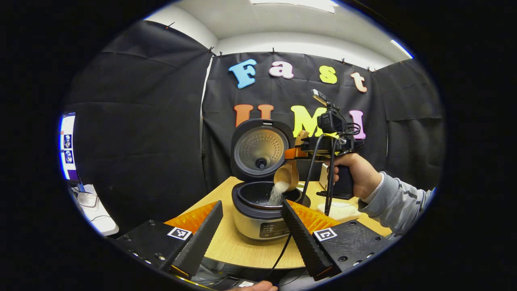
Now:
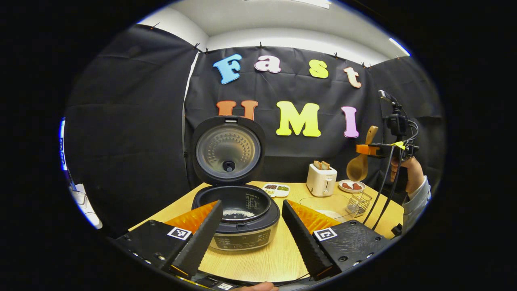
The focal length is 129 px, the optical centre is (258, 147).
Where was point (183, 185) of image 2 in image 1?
[200, 186]
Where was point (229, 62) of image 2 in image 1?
[244, 67]
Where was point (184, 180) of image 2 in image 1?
[201, 180]
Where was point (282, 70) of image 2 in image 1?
[294, 76]
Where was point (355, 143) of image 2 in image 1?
[363, 144]
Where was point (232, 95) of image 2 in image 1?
[248, 99]
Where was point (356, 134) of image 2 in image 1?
[363, 136]
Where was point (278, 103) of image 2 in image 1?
[292, 107]
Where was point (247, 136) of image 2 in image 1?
[279, 137]
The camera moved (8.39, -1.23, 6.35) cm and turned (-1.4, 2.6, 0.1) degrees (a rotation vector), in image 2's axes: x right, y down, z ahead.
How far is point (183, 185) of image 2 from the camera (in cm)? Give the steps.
In image 1: (200, 186)
Lens distortion: too large to triangulate
Depth by eye ≈ 91.4 cm
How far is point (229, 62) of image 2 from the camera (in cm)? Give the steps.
In image 1: (244, 67)
Lens distortion: too large to triangulate
Depth by eye ≈ 91.1 cm
